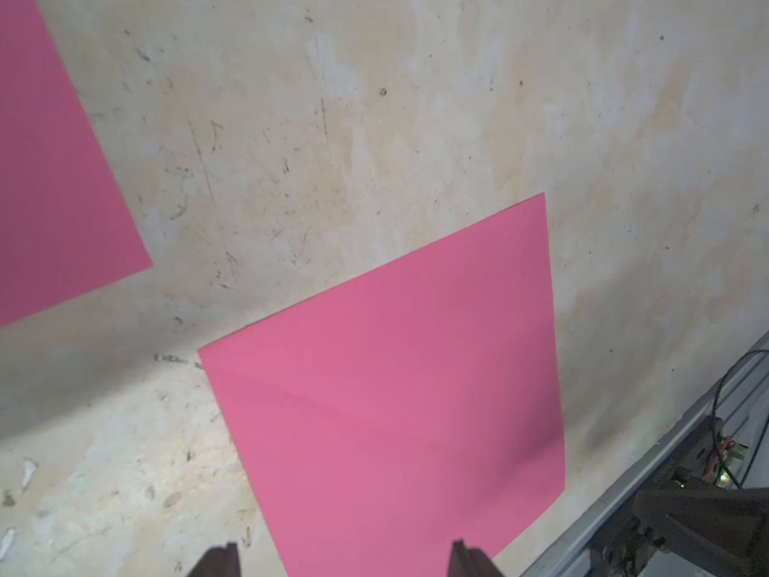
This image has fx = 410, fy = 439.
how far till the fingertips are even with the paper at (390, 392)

3.6 inches

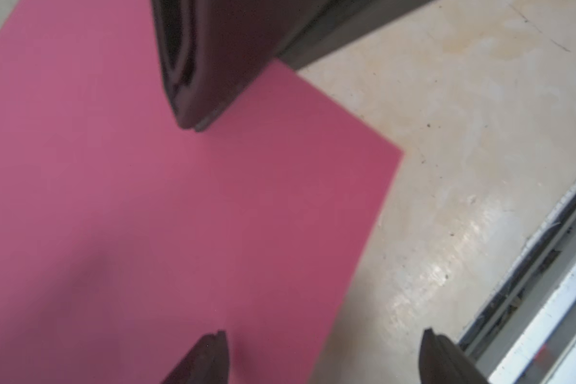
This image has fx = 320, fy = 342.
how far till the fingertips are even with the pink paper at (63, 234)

1.5 inches

